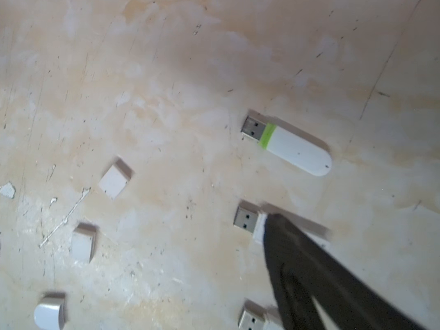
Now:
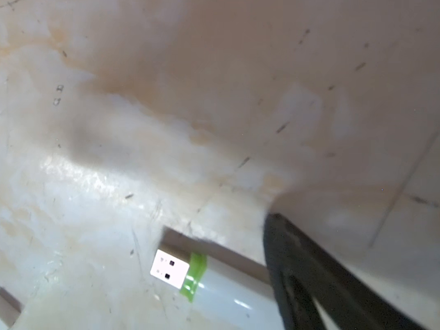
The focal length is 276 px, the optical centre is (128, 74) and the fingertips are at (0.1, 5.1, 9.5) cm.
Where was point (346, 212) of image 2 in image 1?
[348, 100]
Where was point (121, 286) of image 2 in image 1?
[214, 151]
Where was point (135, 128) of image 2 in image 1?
[240, 51]
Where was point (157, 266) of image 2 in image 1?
[245, 129]
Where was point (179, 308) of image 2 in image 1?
[251, 165]
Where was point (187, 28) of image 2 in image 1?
[276, 3]
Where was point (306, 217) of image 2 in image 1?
[329, 103]
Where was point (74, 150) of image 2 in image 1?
[199, 62]
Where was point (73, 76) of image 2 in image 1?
[208, 20]
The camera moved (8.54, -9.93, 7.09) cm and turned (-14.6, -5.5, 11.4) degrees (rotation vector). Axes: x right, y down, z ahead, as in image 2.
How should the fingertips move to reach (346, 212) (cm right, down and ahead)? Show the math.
In image 1: (348, 100)
Lens distortion: small
With the camera's turn undone = (348, 100) rotated by (14.6, 5.5, -11.4) degrees = (396, -24)
Parallax in y = -24 - 212 = -236 px
Pixels from centre = -24 - 74 = -98 px
Depth = (focal length × move down - pixels from centre × move ahead) / parallax = (276 × (-9.93) - (-98) × 7.09) / (-236) = (-2740.68 - (-694.82)) / (-236) = -2045.86 / (-236) = 8.7 cm
Right of the camera ≈ 6.8 cm
Down from the camera ≈ 4.1 cm
From the fingertips = (right, down, depth) - fingertips = (6.8, 4.1, 8.7) - (0.1, 5.1, 9.5) = (6.7, -1.0, -0.8) cm
Is that point where the fingertips would close? no
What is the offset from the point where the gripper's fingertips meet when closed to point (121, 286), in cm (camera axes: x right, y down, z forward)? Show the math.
In image 1: (214, 151)
Lens distortion: small
With the camera's turn undone = (214, 151) rotated by (14.6, 5.5, -11.4) degrees = (248, 60)
Parallax in y = 60 - 286 = -226 px
Pixels from centre = 60 - 74 = -14 px
Depth = (focal length × move down - pixels from centre × move ahead) / parallax = (276 × (-9.93) - (-14) × 7.09) / (-226) = (-2740.68 - (-99.26)) / (-226) = -2641.42 / (-226) = 11.7 cm
Right of the camera ≈ -0.3 cm
Down from the camera ≈ 8.4 cm
From the fingertips = (right, down, depth) - fingertips = (-0.3, 8.4, 11.7) - (0.1, 5.1, 9.5) = (-0.4, 3.3, 2.2) cm
Is that point where the fingertips would close? no
